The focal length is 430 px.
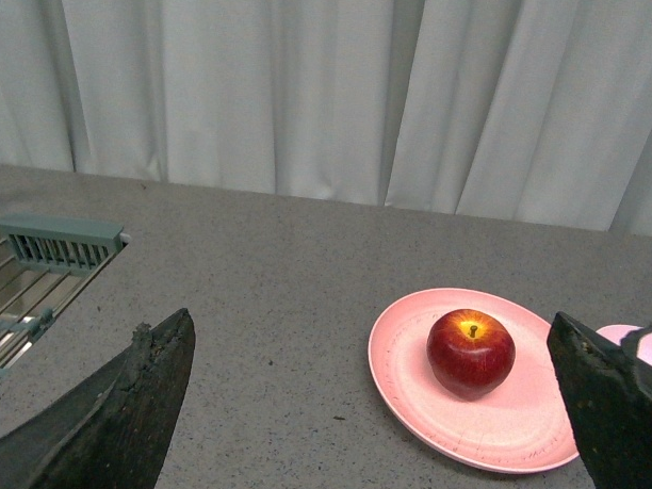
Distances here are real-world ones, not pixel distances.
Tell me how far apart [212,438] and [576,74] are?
66.8 cm

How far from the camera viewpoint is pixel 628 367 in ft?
0.253

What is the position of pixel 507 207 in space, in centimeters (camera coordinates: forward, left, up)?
(72.8, -31.3, 6.4)

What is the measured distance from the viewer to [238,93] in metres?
0.701

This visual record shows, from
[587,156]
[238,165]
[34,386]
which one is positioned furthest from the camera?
[238,165]

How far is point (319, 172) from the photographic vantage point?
76.1cm

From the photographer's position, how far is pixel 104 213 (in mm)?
717

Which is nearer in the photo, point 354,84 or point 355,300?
point 355,300

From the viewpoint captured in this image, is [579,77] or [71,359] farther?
[579,77]

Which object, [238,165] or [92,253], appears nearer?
[92,253]

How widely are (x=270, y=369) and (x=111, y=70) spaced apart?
58.5cm

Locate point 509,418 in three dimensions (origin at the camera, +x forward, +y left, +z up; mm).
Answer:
(404, -177, -167)

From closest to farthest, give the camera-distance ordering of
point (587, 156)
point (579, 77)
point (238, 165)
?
point (579, 77) → point (587, 156) → point (238, 165)

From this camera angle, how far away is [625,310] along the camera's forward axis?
0.557 meters

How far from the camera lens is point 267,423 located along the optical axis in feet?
1.292

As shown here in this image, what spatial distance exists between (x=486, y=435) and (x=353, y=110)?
1.645ft

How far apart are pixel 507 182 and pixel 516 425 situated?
16.79 inches

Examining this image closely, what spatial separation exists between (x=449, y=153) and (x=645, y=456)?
0.675m

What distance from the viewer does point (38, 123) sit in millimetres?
788

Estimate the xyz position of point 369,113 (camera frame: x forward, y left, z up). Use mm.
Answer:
(682, -69, 210)

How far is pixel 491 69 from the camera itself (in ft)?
2.058

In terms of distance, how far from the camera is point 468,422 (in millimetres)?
399

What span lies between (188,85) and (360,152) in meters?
0.309
